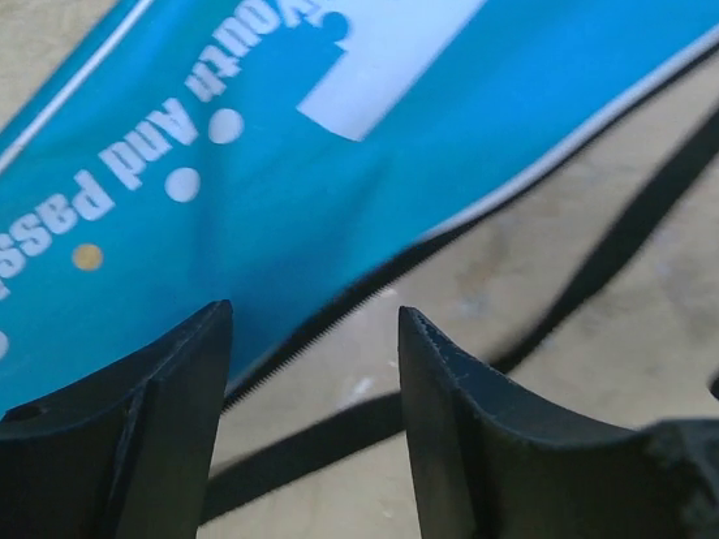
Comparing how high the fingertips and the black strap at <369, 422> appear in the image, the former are higher.
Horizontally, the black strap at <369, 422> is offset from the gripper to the right.
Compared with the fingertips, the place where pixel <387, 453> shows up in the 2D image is lower.
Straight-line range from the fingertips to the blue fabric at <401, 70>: 9 cm.
